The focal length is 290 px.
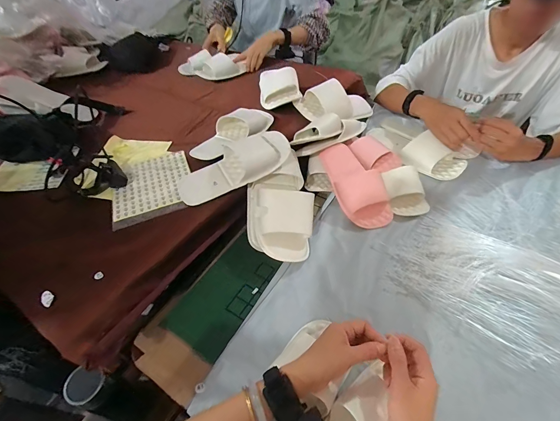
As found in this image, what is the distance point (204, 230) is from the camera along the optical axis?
542 millimetres

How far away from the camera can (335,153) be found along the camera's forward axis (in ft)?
2.274

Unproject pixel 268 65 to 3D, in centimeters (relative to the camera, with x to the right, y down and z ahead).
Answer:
(-3.7, -48.1, 96.1)

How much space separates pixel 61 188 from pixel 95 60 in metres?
0.622

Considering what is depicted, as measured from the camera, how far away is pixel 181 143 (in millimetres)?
710

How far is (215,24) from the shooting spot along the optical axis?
104.4 cm

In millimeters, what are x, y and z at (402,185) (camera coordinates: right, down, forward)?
(270, -55, 642)

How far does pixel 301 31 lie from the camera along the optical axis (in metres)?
1.055

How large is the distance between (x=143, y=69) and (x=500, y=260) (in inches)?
46.30

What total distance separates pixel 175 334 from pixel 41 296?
206 millimetres

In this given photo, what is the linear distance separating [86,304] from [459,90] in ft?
3.653

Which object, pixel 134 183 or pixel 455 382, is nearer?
pixel 455 382

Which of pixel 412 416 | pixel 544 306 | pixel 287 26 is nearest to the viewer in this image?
pixel 412 416

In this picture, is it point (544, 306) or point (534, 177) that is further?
point (534, 177)

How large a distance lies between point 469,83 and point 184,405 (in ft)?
3.622

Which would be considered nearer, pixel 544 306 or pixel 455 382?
pixel 455 382

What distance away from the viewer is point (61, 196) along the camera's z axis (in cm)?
59.7

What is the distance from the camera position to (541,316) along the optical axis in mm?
459

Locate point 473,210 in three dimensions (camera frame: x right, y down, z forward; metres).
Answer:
(0.423, -0.001, 0.636)

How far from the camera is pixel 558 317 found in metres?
0.456

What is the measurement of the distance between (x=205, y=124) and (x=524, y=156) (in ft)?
2.568

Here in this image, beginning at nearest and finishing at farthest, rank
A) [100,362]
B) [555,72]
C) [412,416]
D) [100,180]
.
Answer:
1. [412,416]
2. [100,362]
3. [100,180]
4. [555,72]

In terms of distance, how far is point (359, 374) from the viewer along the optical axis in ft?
1.430
